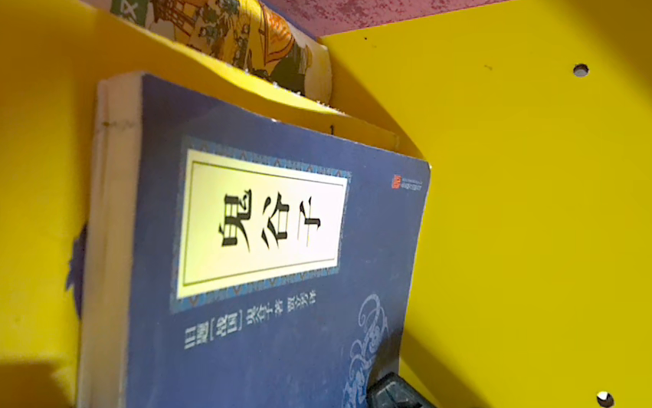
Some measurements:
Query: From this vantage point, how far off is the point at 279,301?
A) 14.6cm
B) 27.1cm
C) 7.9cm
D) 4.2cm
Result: A
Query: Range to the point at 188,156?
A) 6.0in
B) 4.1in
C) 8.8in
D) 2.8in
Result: B
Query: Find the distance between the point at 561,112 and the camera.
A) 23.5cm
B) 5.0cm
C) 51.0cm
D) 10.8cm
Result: A
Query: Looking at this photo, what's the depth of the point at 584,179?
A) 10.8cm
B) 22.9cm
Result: B
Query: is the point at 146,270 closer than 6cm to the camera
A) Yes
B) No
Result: B
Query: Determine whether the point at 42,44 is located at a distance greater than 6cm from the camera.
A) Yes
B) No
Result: A
